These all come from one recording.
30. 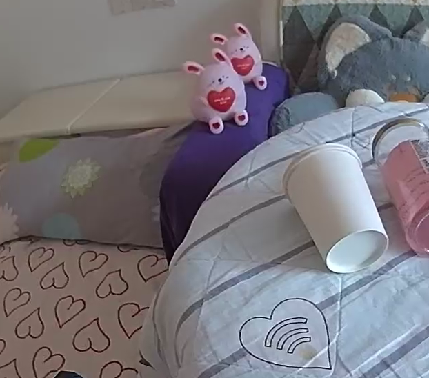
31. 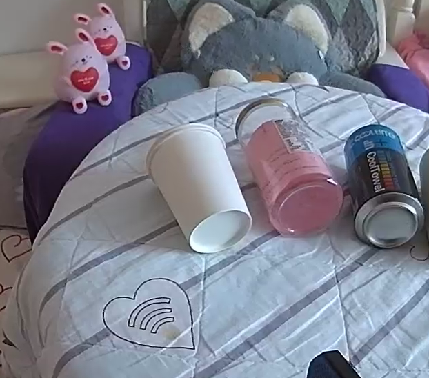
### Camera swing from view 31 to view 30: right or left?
Left

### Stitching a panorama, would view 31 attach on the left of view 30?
No

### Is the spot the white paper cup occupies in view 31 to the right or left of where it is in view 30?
Left

